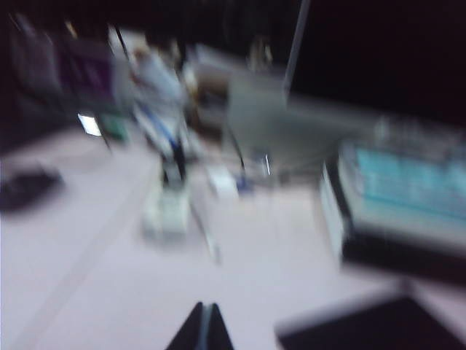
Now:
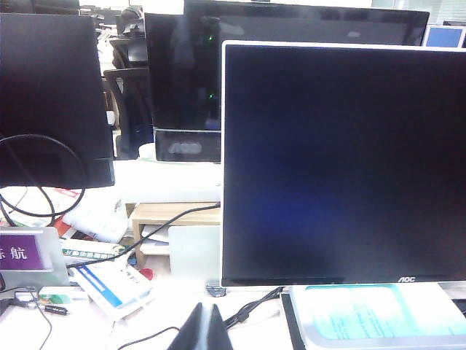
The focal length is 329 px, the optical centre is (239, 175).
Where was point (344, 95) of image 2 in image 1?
out of view
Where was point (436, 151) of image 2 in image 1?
out of view
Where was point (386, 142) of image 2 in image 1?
out of view
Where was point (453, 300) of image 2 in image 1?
out of view
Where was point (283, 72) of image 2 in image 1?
out of view
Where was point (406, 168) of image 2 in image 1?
out of view
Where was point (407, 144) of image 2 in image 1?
out of view
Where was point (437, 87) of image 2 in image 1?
out of view
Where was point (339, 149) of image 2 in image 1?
out of view
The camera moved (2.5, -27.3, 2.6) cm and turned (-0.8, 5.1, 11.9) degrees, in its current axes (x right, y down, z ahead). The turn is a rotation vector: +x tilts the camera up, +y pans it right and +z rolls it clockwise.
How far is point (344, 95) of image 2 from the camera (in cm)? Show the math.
In image 1: out of view, so can't triangulate
Depth by eye ≈ 36.2 cm
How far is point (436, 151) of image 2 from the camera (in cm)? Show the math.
In image 1: out of view, so can't triangulate
Depth by eye ≈ 39.0 cm
